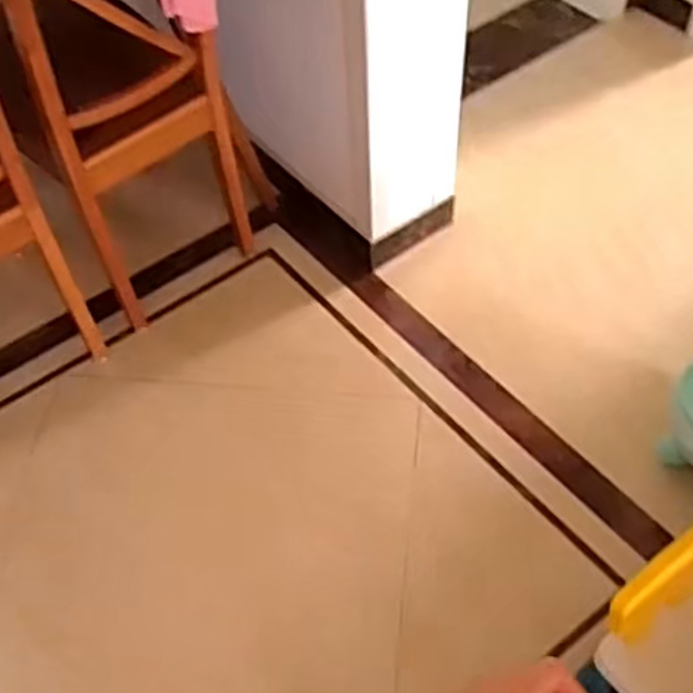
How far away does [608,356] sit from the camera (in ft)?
6.767

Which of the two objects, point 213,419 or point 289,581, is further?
point 213,419

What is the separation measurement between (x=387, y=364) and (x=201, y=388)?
42.8 centimetres

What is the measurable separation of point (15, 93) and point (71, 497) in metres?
0.779

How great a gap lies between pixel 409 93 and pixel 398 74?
0.063m

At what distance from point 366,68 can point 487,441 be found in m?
0.786

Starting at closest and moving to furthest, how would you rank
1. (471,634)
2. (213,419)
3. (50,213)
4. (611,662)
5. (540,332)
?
(611,662) → (471,634) → (50,213) → (213,419) → (540,332)

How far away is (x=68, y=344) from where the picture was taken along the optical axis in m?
2.005

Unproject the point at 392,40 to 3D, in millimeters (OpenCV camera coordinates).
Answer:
(90, -574, 1701)

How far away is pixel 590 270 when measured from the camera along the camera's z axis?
222.1 cm

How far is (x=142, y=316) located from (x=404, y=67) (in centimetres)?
79.9

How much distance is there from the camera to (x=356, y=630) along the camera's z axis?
1.604 meters

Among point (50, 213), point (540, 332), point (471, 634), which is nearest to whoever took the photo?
point (471, 634)

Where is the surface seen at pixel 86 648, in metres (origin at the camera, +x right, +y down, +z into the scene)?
(-0.502, 0.584, 1.582)

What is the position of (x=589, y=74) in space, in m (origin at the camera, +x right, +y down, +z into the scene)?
(0.741, -0.813, 2.684)

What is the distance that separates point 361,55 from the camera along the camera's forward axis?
1.697 m

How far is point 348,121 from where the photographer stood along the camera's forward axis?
181.5 cm

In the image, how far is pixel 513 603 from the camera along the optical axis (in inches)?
61.86

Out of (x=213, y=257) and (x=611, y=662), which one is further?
(x=213, y=257)

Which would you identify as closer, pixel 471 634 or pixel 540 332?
pixel 471 634

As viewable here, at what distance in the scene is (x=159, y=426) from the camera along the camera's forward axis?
1876 mm

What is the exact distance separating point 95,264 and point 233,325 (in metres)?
0.348

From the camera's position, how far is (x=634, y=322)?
210.3 cm
